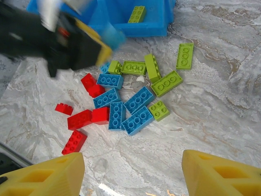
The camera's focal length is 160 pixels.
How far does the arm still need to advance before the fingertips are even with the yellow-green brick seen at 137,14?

42.6 cm ahead.

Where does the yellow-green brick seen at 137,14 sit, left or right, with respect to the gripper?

Going by the photo, right.

